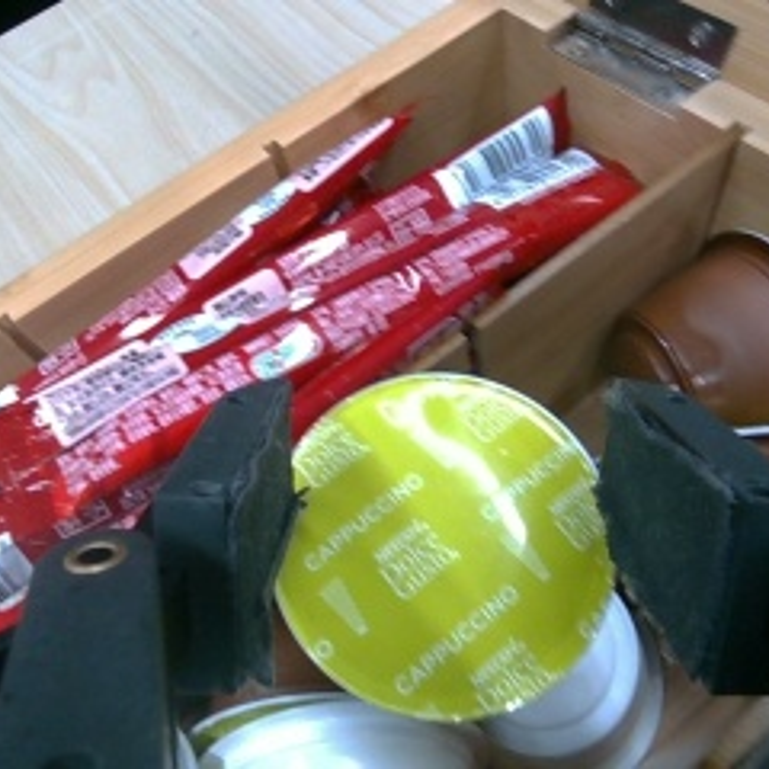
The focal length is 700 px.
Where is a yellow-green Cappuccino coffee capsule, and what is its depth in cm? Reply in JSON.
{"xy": [446, 571], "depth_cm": 8.4}
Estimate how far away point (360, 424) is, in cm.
9.3
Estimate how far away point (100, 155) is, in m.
0.290
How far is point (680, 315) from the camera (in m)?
0.142
